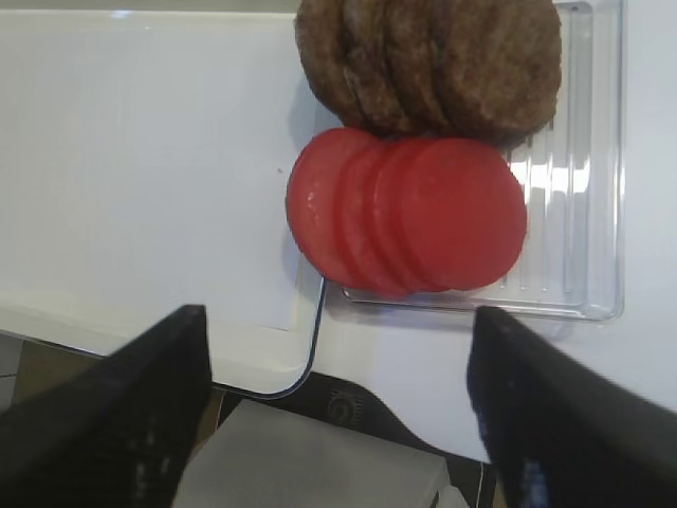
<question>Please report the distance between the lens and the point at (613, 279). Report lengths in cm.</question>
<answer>Around 27.8 centimeters.</answer>
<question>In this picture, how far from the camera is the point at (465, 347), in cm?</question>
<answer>29.5 centimeters.</answer>
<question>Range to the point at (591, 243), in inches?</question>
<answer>11.1 inches or so.</answer>
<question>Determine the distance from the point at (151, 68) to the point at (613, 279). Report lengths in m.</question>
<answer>Best guess: 0.329 meters.</answer>
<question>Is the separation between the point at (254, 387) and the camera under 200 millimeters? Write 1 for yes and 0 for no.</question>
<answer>0</answer>
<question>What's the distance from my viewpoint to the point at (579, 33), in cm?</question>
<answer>Maybe 29.6 centimeters.</answer>
